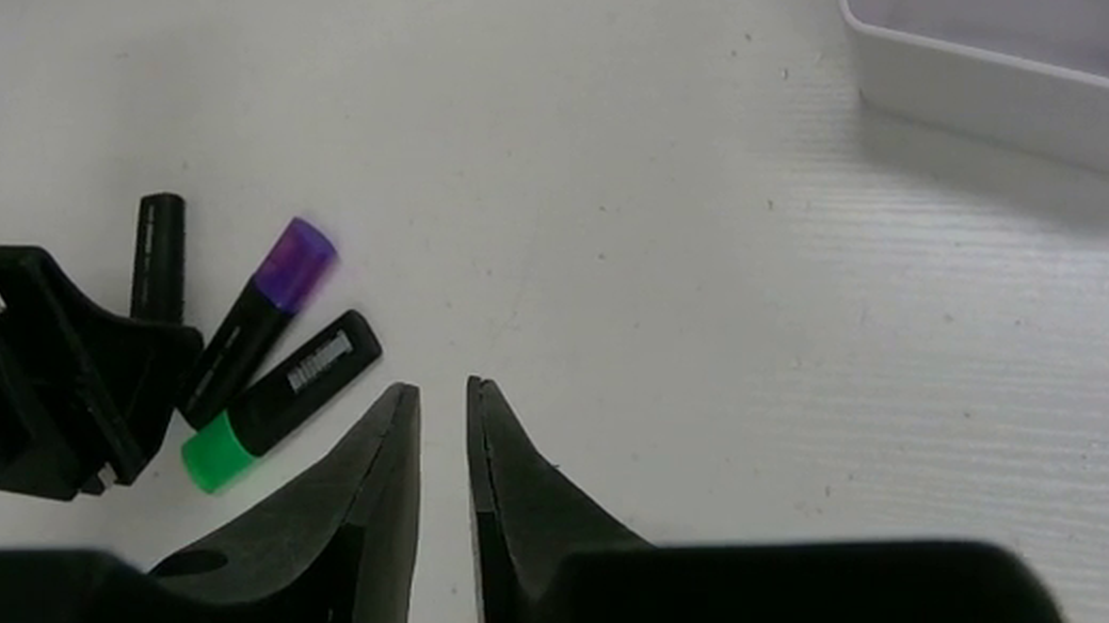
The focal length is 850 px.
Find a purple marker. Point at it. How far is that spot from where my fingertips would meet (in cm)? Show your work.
Where the fingertips would meet: at (443, 399), depth ≈ 14.9 cm
Purple marker: at (278, 293), depth ≈ 35.3 cm
Forward = object depth − fingertip depth = 35.3 − 14.9 = 20.4 cm
Right of the fingertips ≈ -7.6 cm
Down from the fingertips ≈ -1.8 cm
Total distance = √(forward² + right² + down²) = √(20.4² + (-7.6)² + (-1.8)²) = 21.8 cm
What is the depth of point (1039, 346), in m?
0.24
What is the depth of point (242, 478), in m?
0.37
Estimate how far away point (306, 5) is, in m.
0.38
